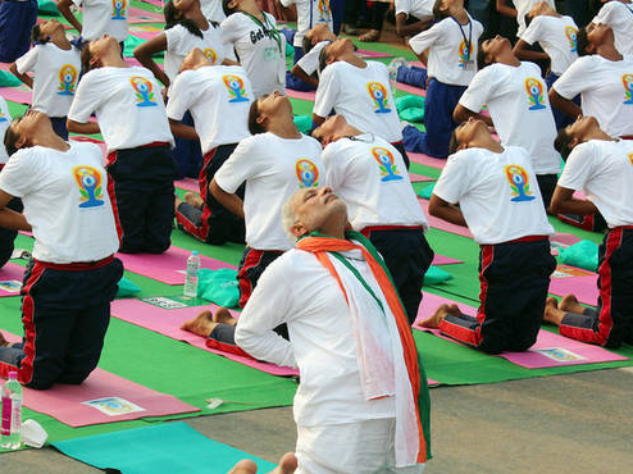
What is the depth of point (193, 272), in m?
10.656
